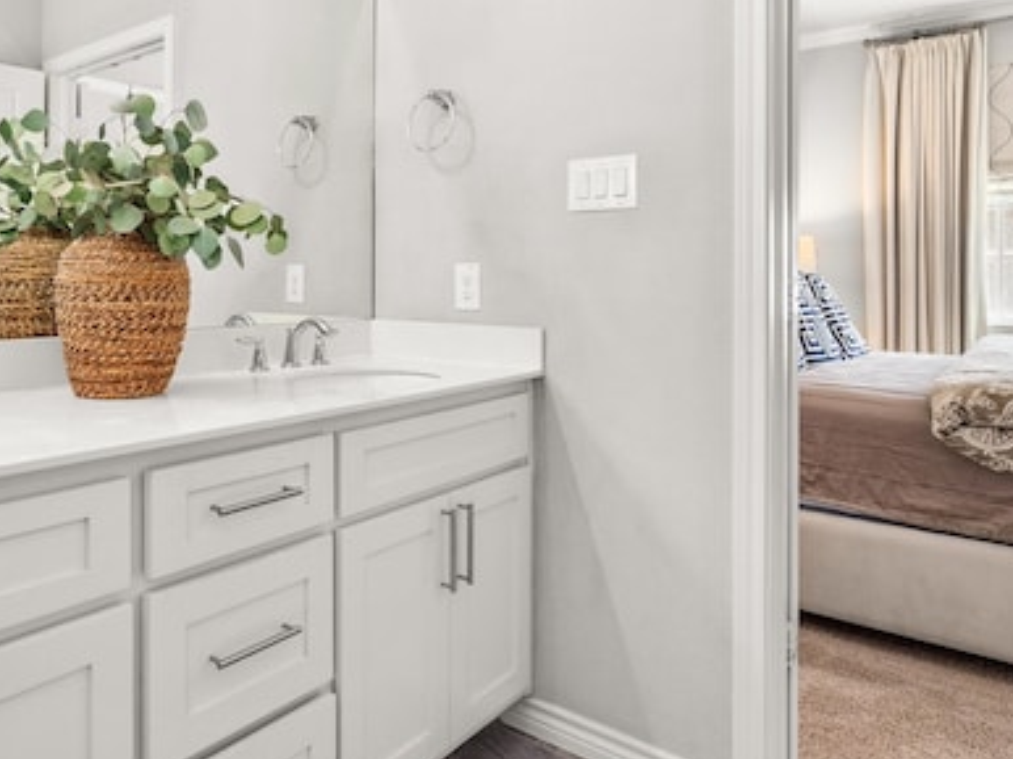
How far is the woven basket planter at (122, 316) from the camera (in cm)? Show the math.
Opposite edges: (122, 235), (122, 399)
True size ≈ 27.6 cm
Apparent size = 399 - 235 = 164 px
Focal length ≈ 850 px
Distance from the camera = focal length · true size / apparent size = 850 · 27.6 / 164 = 143.0 cm
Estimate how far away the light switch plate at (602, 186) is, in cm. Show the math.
Opposite edges: (565, 183), (637, 183)
True size ≈ 14.8 cm
Apparent size = 637 - 565 = 72 px
Distance from the camera = focal length · true size / apparent size = 850 · 14.8 / 72 = 174.7 cm
